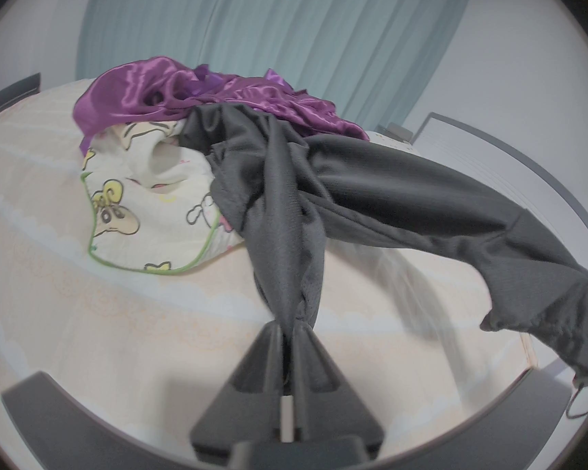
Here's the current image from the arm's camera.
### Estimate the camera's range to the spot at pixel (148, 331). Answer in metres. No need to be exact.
Roughly 0.06 metres from the viewpoint.

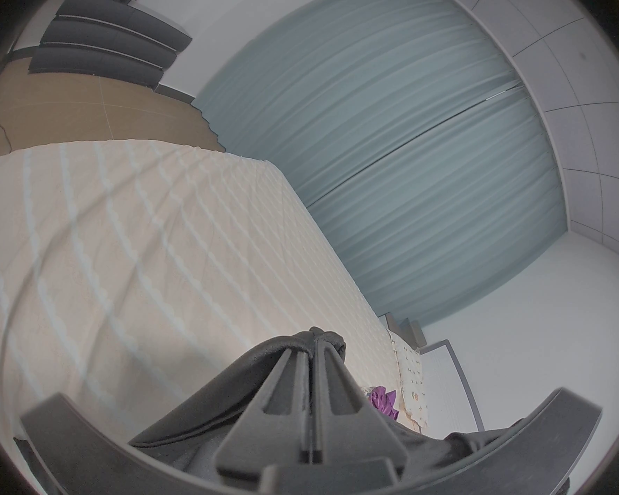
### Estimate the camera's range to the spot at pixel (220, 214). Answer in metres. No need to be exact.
Roughly 0.45 metres from the viewpoint.

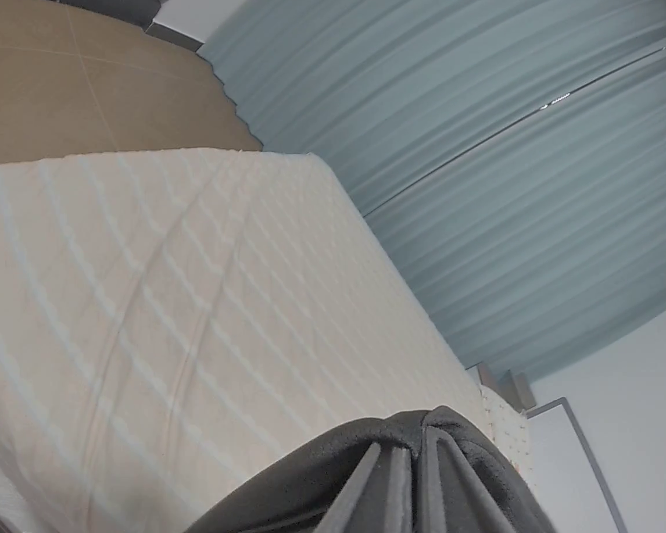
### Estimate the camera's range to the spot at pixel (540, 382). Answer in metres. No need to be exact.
Roughly 1.76 metres from the viewpoint.

